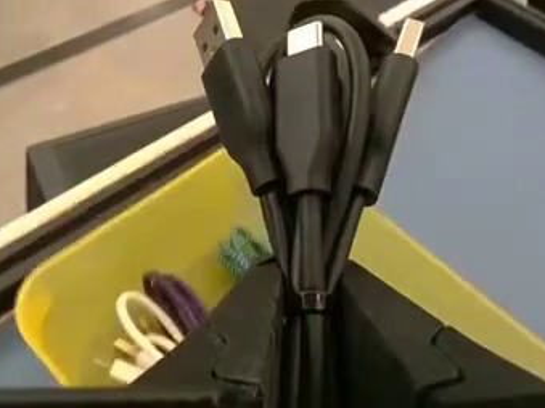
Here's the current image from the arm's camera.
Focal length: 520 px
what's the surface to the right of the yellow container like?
it's a plain, flat blue-grey surface.
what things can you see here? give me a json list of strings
["black cable bundle", "yellow container", "white cable", "purple cable", "green coiled item", "black gripper jaws"]
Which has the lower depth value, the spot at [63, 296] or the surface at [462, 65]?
It looks like the spot at [63, 296] is nearer.
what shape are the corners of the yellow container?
smoothly rounded
